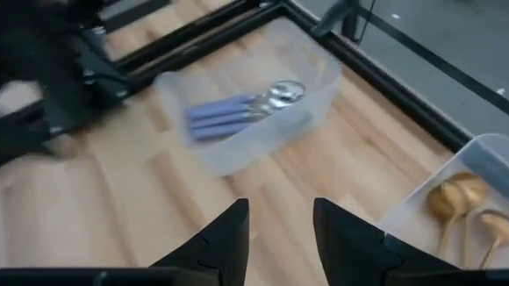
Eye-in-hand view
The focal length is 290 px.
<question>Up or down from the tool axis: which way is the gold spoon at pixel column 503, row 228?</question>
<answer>Down</answer>
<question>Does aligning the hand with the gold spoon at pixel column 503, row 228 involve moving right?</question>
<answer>Yes</answer>
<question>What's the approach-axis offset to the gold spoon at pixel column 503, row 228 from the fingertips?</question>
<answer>14.8 centimeters</answer>
